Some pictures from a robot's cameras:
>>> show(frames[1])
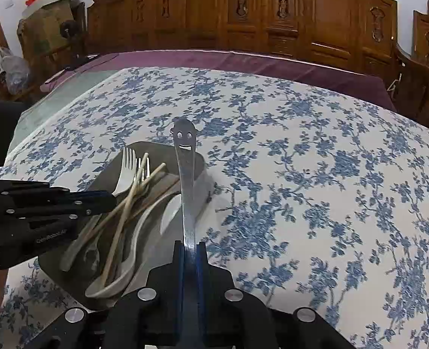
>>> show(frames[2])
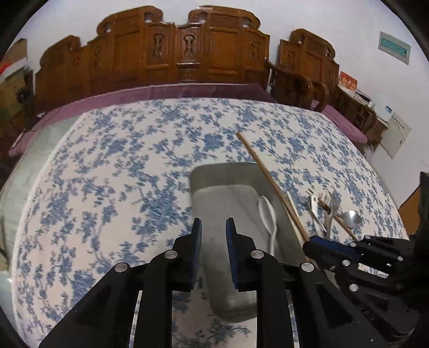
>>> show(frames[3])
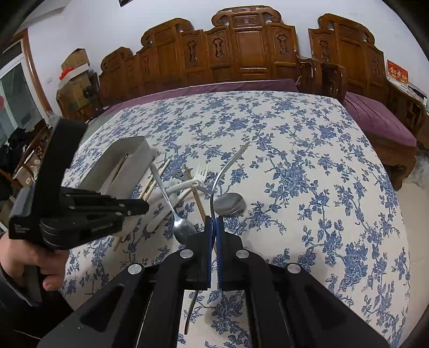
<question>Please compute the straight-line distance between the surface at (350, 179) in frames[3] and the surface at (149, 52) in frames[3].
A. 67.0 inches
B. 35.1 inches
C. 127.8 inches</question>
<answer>A</answer>
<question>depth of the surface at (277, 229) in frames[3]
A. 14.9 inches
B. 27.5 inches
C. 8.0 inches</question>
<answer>C</answer>
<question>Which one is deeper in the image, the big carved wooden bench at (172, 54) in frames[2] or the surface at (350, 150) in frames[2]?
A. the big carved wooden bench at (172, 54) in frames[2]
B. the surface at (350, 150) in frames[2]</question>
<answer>A</answer>
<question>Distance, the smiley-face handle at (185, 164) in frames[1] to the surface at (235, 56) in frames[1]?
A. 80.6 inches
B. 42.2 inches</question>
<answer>B</answer>
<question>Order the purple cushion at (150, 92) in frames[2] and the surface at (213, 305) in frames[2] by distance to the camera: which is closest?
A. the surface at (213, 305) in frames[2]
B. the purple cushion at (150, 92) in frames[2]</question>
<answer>A</answer>
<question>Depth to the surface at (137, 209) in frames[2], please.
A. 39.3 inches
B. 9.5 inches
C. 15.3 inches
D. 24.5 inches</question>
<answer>B</answer>
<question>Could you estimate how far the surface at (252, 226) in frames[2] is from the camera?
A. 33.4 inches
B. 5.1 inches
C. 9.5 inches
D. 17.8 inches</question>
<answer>C</answer>
